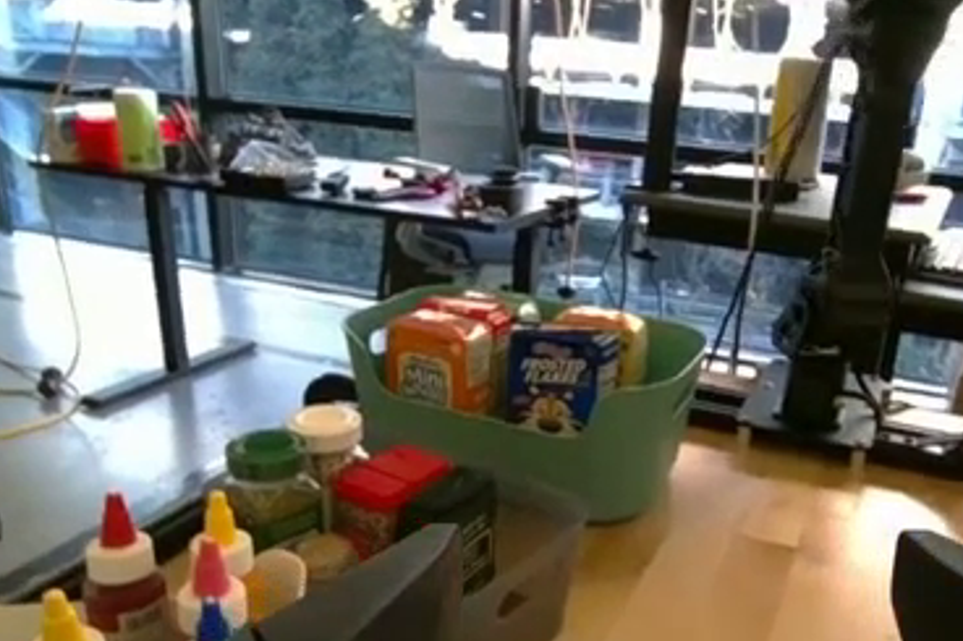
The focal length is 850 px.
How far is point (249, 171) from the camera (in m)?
2.367
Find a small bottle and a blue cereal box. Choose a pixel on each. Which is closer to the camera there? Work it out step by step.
Small bottle: at (126, 603), depth ≈ 38.5 cm
Blue cereal box: at (563, 357), depth ≈ 66.4 cm
Compare the depths: 38.5 < 66.4
Closer: small bottle
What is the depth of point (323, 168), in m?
2.500
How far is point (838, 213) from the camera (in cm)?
72.1
